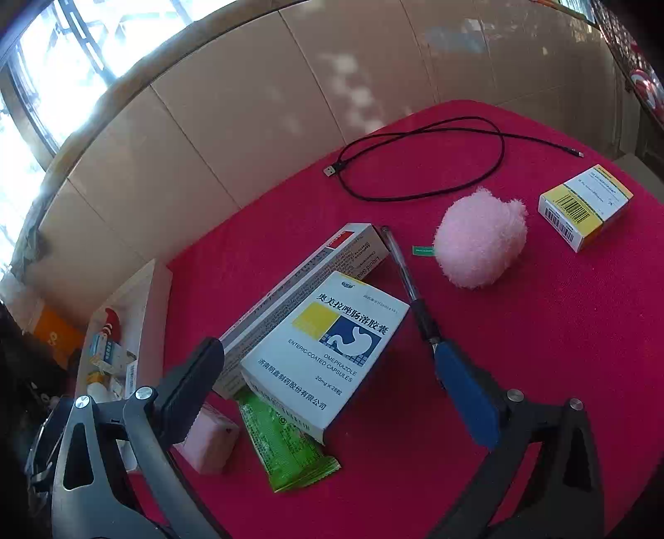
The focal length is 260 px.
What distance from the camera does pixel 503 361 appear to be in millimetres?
127

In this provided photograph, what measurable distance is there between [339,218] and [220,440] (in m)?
0.239

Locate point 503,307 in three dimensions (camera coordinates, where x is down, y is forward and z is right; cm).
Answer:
(2.5, 14.6, 12.1)

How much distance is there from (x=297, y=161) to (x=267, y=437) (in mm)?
362

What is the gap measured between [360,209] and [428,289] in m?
0.124

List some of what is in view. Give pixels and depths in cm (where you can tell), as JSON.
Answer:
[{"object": "pink fluffy ball", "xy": [479, 243], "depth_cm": 14.0}, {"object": "green wrapper", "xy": [286, 444], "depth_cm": 14.1}, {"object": "red cloth", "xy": [540, 332], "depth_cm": 12.3}, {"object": "black USB cable", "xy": [419, 162]}, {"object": "white omeprazole box", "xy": [324, 344], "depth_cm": 11.7}, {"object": "yellow-white box", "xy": [585, 205]}]

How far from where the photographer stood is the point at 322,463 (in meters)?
0.130

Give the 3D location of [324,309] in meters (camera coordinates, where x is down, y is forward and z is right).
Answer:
(0.020, 0.132, -0.002)

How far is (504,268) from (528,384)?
79 mm

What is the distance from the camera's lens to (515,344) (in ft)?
0.421

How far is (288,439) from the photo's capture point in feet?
0.470

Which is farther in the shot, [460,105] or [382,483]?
[460,105]

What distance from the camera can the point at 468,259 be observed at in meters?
0.144

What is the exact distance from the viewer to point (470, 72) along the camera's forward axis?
1.093 ft

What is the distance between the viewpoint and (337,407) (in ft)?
0.311

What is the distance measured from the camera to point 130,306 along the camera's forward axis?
1.197 feet

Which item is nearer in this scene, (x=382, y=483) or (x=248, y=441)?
(x=382, y=483)

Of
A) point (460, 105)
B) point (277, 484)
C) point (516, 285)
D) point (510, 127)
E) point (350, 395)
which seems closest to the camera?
point (350, 395)
